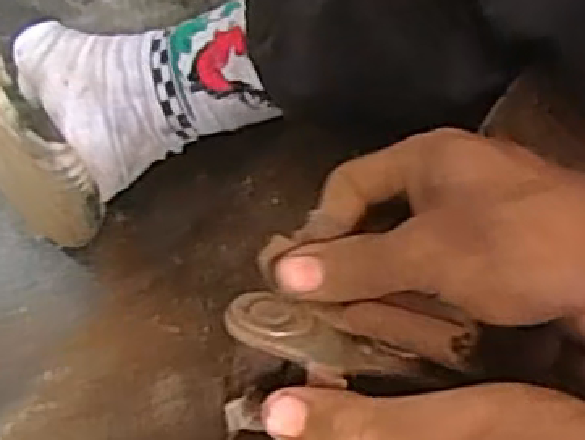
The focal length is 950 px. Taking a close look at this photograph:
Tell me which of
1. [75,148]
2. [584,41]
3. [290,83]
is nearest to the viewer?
[584,41]

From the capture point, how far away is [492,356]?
35.1 cm

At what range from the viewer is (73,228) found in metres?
0.627

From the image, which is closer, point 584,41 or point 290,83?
point 584,41

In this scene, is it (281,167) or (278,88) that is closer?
(278,88)

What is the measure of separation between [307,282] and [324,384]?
0.043 m

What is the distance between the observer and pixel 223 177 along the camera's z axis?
66.9 cm

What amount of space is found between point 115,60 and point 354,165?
12.36 inches

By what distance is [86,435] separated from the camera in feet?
1.983

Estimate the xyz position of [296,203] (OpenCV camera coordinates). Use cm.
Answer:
(0.3, -1.2, 67.2)

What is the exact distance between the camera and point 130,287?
0.646 metres

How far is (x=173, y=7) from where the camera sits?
0.744 m

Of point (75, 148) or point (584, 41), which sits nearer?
point (584, 41)

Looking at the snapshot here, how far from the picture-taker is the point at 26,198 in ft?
2.064

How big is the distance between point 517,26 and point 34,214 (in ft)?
1.156

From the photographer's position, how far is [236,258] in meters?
0.648

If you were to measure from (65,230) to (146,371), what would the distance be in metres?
0.104

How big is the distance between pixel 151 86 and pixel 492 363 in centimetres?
35.5

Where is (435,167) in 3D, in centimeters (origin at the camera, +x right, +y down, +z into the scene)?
(5.2, -1.9, 34.2)

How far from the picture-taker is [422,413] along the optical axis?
1.006ft

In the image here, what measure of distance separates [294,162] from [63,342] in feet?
0.628

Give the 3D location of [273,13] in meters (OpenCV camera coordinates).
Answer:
(-0.011, -0.126, 0.577)

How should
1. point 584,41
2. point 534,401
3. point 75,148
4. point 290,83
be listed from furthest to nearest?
point 75,148 → point 290,83 → point 584,41 → point 534,401
